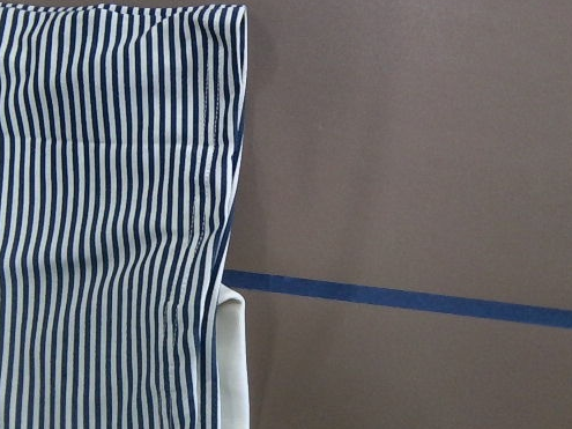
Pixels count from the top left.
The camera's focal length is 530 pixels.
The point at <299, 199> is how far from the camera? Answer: 295 mm
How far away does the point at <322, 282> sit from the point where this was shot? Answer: 297 mm
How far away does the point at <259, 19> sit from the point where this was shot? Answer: 293 mm
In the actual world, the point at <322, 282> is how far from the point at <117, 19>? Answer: 183 mm
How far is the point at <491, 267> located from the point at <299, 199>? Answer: 110 mm
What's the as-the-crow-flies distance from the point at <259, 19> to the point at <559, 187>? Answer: 188 mm
